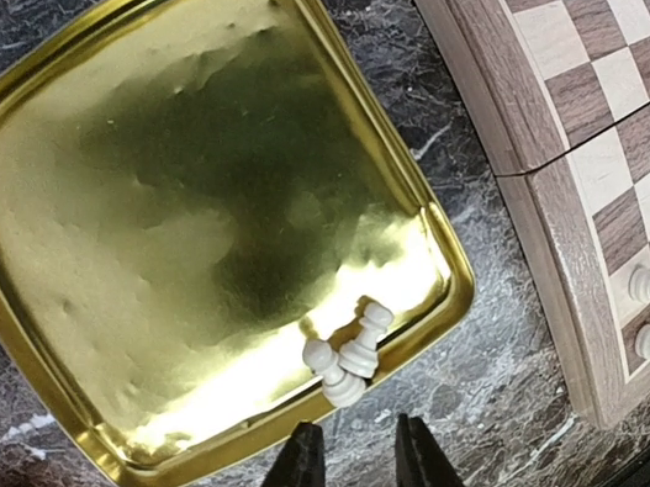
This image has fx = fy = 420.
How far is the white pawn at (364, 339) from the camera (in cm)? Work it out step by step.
Actual size: about 2.8 cm
Endpoints: (353, 373), (377, 303)
Size in the image = sqrt((377 - 353)^2 + (373 - 303)^2) = 74 px
Distance = focal length * actual size / size in the image = 420 * 2.8 / 74 = 15.9 cm
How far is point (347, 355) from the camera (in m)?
0.149
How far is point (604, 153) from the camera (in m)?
0.156
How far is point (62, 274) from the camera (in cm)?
13.8
